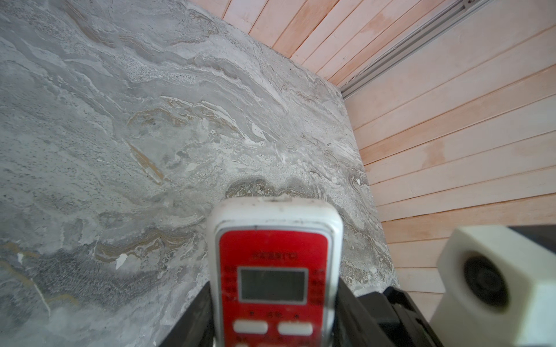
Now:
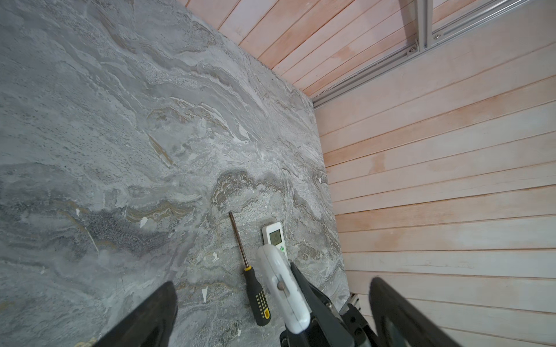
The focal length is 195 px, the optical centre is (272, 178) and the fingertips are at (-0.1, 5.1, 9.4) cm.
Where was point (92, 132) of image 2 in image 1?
[48, 146]
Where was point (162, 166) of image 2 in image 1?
[148, 183]
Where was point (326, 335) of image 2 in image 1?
out of view
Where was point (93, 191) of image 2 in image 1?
[46, 226]
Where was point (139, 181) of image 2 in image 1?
[116, 206]
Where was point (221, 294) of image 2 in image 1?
out of view
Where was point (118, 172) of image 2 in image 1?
[85, 196]
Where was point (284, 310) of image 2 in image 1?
out of view
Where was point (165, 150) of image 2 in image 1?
[153, 162]
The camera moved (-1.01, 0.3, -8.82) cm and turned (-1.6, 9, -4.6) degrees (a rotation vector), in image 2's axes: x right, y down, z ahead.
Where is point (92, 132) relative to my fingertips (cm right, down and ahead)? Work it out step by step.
Same point in image 1: (48, 146)
Lens distortion: small
Corrected for the turn = (48, 146) rotated by (1.6, -9, 4.6) degrees = (-37, 108)
Parallax in x = -37 − 92 = -129 px
Pixels from centre = -37 − 272 = -309 px
Depth = (focal length × move right − pixels from centre × move ahead) ÷ parallax = (195 × (-1.01) − (-309) × (-8.82)) ÷ (-129) = (-196.95 − 2725.38) ÷ (-129) = -2922.33 ÷ (-129) = 22.7 cm
Right of the camera ≈ -21.0 cm
Down from the camera ≈ -5.2 cm
Offset = (right, down, depth) − fingertips = (-21.0, -5.2, 22.7) − (-0.1, 5.1, 9.4) = (-20.9, -10.3, 13.3) cm
If I closed now, would that point be between the fingertips? no
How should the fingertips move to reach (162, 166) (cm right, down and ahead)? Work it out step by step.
Same point in image 1: (148, 183)
Lens distortion: small
Corrected for the turn = (148, 183) rotated by (1.6, -9, 4.6) degrees = (100, 165)
Parallax in x = 100 − 162 = -62 px
Pixels from centre = 100 − 272 = -172 px
Depth = (focal length × move right − pixels from centre × move ahead) ÷ parallax = (195 × (-1.01) − (-172) × (-8.82)) ÷ (-62) = (-196.95 − 1517.04) ÷ (-62) = -1713.99 ÷ (-62) = 27.6 cm
Right of the camera = (x − centre x) × depth ÷ focal length = (162 − 272) × 27.6 ÷ 195 = -15.6 cm
Down from the camera = (y − centre y) × depth ÷ focal length = (166 − 178) × 27.6 ÷ 195 = -1.7 cm
Offset = (right, down, depth) − fingertips = (-15.6, -1.7, 27.6) − (-0.1, 5.1, 9.4) = (-15.5, -6.8, 18.2) cm
If I closed now, would that point be between the fingertips? no
